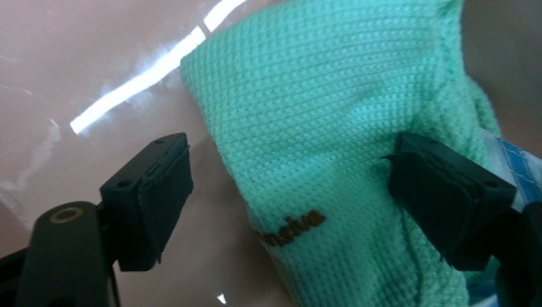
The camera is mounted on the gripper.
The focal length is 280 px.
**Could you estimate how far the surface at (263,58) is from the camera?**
8cm

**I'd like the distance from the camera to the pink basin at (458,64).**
no pink basin in view

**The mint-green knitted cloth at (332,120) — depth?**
8cm

